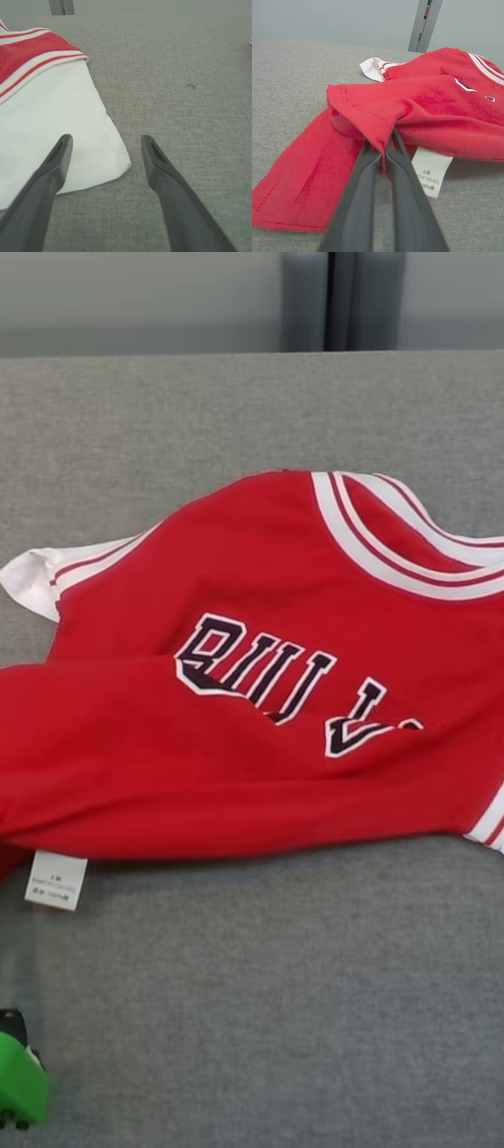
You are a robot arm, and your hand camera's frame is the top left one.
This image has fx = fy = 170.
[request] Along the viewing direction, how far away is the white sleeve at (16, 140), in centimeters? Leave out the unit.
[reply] 11.2
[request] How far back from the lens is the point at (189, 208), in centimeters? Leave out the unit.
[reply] 6.8
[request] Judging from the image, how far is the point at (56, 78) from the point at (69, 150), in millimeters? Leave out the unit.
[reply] 83
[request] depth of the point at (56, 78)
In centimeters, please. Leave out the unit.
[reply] 14.7
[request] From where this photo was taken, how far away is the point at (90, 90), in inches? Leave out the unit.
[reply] 5.7
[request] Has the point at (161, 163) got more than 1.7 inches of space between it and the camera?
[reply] yep
